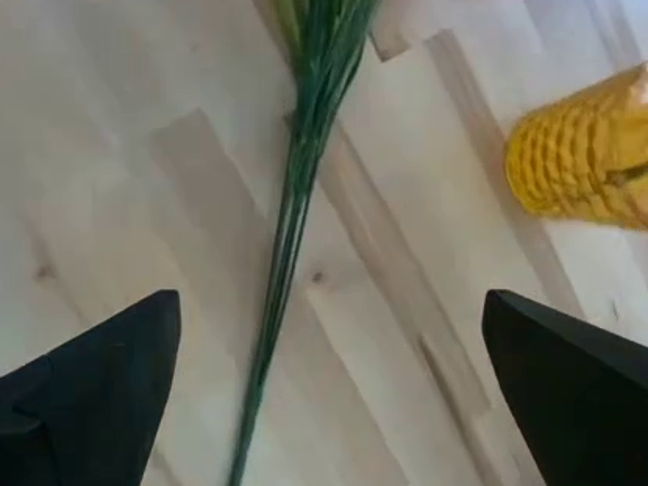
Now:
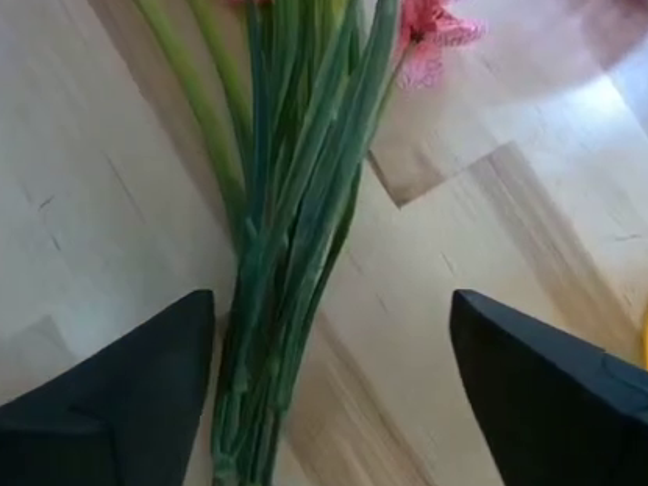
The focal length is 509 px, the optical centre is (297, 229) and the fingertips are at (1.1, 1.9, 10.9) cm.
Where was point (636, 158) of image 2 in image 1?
[524, 41]
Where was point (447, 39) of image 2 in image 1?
out of view
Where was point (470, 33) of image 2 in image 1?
out of view
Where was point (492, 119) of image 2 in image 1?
[441, 12]
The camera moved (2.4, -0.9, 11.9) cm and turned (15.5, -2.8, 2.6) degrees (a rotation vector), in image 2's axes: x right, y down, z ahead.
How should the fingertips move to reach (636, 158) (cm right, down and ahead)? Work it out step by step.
Same point in image 1: (524, 41)
Lens distortion: small
Corrected for the turn = (524, 41) rotated by (-15.5, 2.8, -2.6) degrees = (534, 174)
Parallax in x = 534 - 636 = -102 px
Pixels from centre = 534 - 297 = 237 px
Depth = (focal length · move right - pixels from centre · move ahead) / parallax = (509 · 2.4 - 237 · 11.9) / (-102) = (1221.6 - 2820.3) / (-102) = -1598.7 / (-102) = 15.7 cm
Right of the camera = (x - centre x) · depth / focal length = (636 - 297) · 15.7 / 509 = 10.5 cm
Down from the camera = (y - centre y) · depth / focal length = (158 - 229) · 15.7 / 509 = -2.2 cm
Offset = (right, down, depth) - fingertips = (10.5, -2.2, 15.7) - (1.1, 1.9, 10.9) = (9.4, -4.1, 4.8) cm
If I closed now, would that point be between the fingertips? no
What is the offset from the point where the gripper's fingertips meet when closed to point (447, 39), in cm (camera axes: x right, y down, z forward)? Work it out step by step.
Same point in image 1: out of view, so can't triangulate
Depth by eye ≈ 14.1 cm
Right of the camera = (x - centre x) · depth / focal length = (447 - 297) · 14.1 / 509 = 4.2 cm
Down from the camera = (y - centre y) · depth / focal length = (39 - 229) · 14.1 / 509 = -5.3 cm
Offset = (right, down, depth) - fingertips = (4.2, -5.3, 14.1) - (1.1, 1.9, 10.9) = (3.1, -7.2, 3.2) cm
If I closed now, would that point be between the fingertips? no
